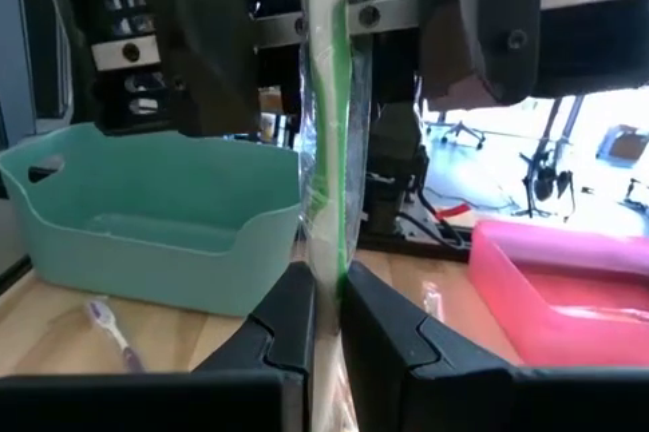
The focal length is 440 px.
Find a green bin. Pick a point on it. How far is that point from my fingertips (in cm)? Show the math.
Where the fingertips would meet: at (335, 284), depth ≈ 10.9 cm
Green bin: at (159, 218), depth ≈ 53.4 cm
Forward = object depth - fingertip depth = 53.4 - 10.9 = 42.5 cm
Right of the fingertips ≈ -17.4 cm
Down from the fingertips ≈ -0.8 cm
Total distance = √(forward² + right² + down²) = √(42.5² + (-17.4)² + (-0.8)²) = 45.9 cm
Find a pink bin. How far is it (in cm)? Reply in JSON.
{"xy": [546, 273], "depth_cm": 53.7}
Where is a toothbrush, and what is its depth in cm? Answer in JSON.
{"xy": [101, 313], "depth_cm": 37.1}
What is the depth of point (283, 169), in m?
0.493
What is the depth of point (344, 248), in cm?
10.0
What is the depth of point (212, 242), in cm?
51.5
